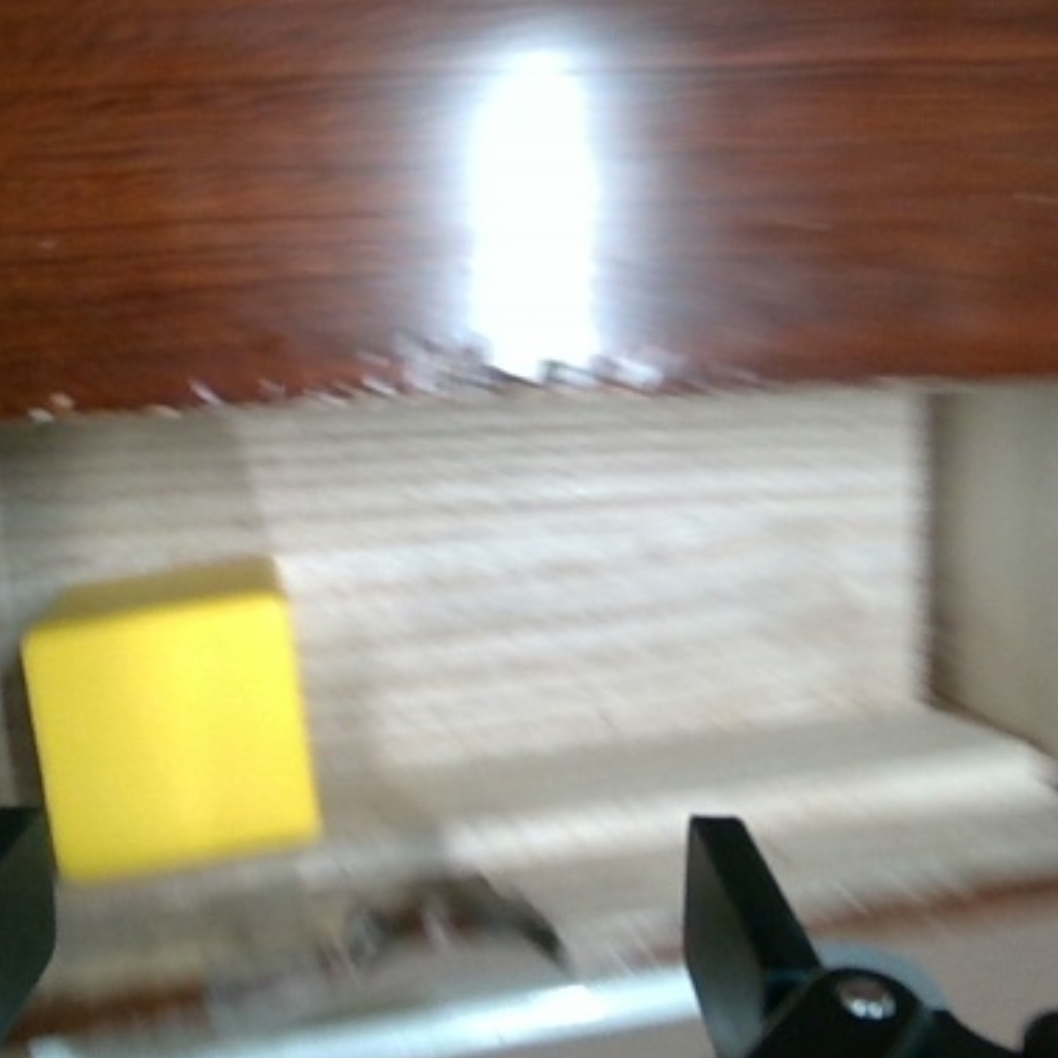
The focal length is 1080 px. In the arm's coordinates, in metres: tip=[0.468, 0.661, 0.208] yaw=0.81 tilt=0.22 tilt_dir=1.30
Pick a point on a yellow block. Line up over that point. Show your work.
Yellow block: at (160, 674)
Where the gripper would land: (323, 693)
Gap right in the image ≈ -0.035 m
Gap up in the image ≈ 0.016 m
Image right, in the arm's axes = (cos(yaw), sin(yaw)) = (cos(0.81), sin(0.81)) = (0.689, 0.724)
Image up, in the arm's axes = (-sin(yaw), cos(yaw)) = (-0.724, 0.689)
Move = gap right · image right + gap up · image up = -0.035 · (0.689, 0.724) + 0.016 · (-0.724, 0.689) = (-0.036, -0.014) m
Target = tip + move = (0.468, 0.661) + (-0.036, -0.014) = (0.432, 0.647) m
Distance to move = √((-0.036)² + (-0.014)²) = 0.039 m
Lined up already (within 0.02 m)? 0.039 ≥ 0.02, so no
